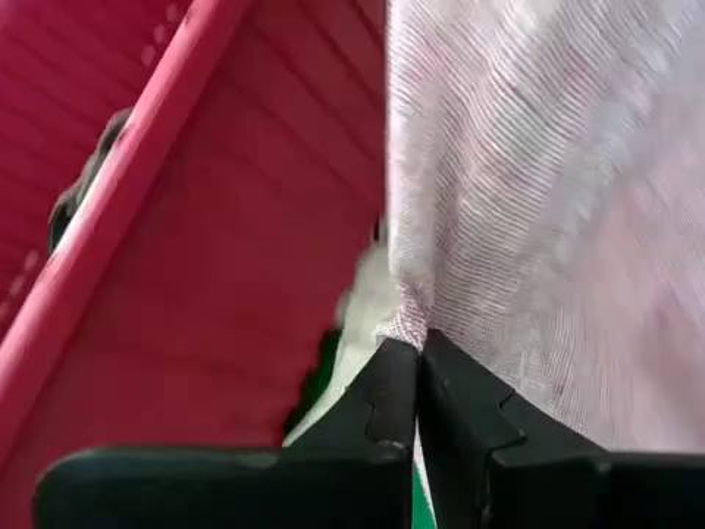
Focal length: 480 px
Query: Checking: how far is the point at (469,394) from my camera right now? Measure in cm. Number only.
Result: 7.2
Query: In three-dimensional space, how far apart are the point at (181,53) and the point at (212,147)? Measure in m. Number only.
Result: 0.045
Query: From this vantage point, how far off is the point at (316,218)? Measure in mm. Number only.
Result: 318
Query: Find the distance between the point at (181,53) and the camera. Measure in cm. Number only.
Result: 20.2
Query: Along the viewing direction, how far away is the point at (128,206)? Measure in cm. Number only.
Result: 19.5
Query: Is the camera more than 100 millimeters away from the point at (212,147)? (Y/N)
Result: Y
